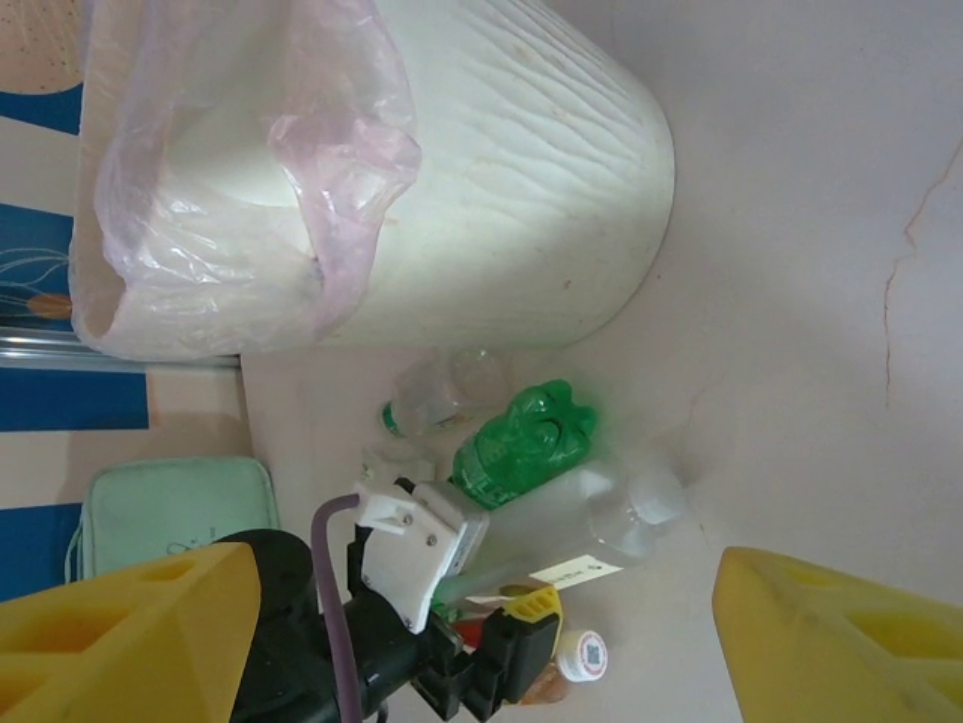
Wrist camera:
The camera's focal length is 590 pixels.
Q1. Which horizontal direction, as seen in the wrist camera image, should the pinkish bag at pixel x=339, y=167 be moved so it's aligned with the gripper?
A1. right

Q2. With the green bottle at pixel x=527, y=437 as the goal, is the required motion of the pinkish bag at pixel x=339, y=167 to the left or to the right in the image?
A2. right

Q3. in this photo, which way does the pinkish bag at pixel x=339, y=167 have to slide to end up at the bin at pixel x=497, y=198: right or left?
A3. right

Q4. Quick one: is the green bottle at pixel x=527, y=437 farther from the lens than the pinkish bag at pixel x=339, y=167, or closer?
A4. farther

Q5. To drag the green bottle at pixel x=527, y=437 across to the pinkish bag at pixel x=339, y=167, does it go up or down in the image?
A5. up

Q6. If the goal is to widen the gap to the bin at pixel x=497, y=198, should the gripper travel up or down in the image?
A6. down

